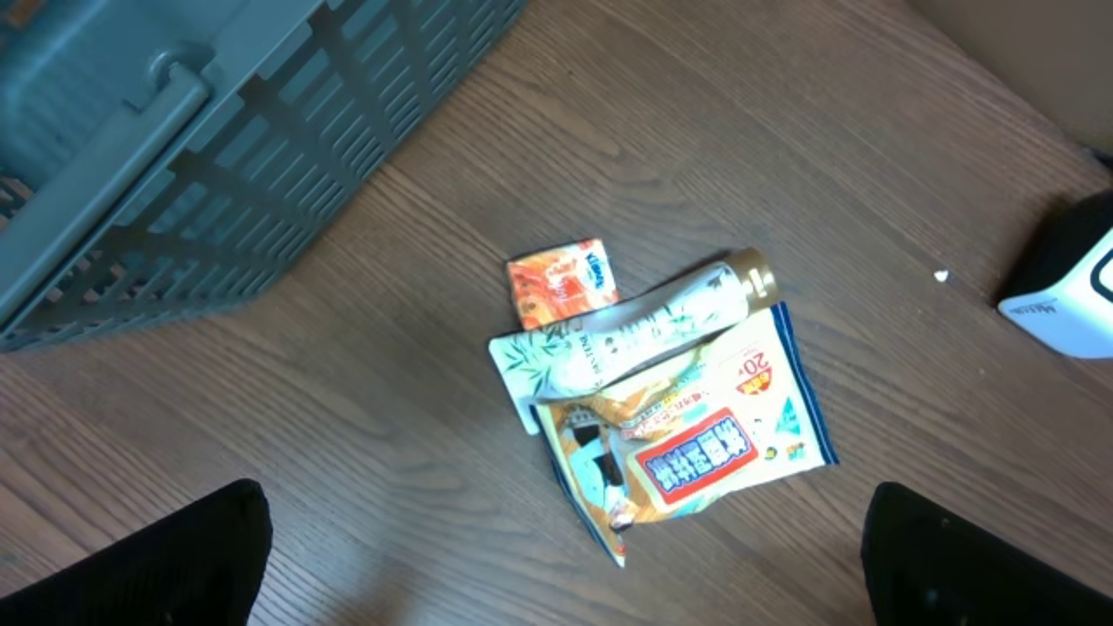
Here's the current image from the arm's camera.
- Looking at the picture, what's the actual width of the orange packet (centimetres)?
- The real-world width of the orange packet is close to 5.0 centimetres.
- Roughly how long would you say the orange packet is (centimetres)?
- In the real world, the longest dimension of the orange packet is about 7.3 centimetres.
